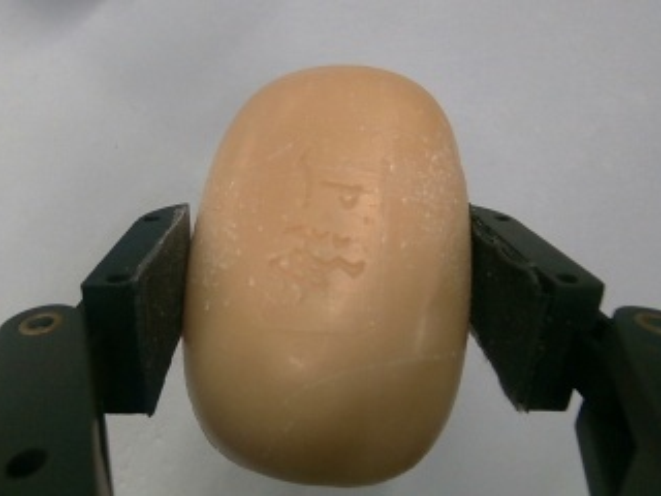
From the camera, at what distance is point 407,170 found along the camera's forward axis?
88mm

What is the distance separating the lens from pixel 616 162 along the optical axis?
0.625 feet

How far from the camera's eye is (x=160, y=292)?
8.1cm

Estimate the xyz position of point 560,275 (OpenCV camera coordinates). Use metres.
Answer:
(0.038, 0.005, 0.077)

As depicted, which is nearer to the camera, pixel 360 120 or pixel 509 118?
pixel 360 120

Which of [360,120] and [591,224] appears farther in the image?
[591,224]

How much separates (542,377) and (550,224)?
120 mm

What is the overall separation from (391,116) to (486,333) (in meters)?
0.048

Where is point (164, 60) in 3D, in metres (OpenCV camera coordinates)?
(-0.074, -0.083, 0.194)

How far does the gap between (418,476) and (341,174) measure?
4.89 inches

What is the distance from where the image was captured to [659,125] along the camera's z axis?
0.639 feet

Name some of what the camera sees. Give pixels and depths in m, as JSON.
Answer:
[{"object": "soap", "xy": [331, 280], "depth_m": 0.079}]

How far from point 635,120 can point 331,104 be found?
163 mm

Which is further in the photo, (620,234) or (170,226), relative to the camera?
(620,234)

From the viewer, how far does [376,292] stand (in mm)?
79

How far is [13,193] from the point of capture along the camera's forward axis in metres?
0.178

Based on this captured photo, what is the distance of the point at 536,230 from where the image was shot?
0.601ft

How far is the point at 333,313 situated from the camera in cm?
7.7
